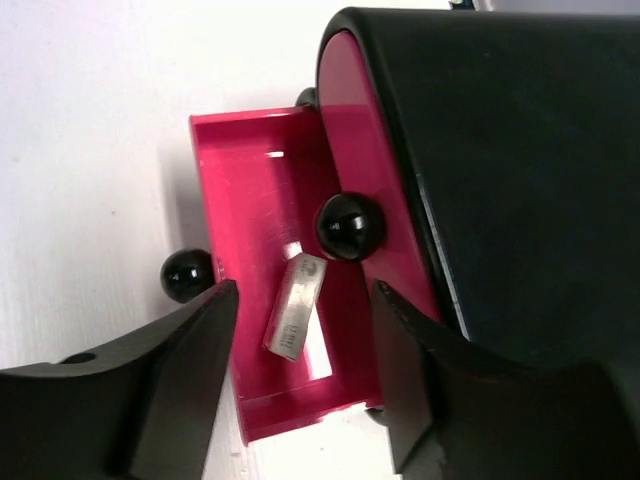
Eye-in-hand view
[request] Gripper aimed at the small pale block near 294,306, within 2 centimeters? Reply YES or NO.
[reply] NO
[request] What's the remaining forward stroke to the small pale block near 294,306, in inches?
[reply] 0.8
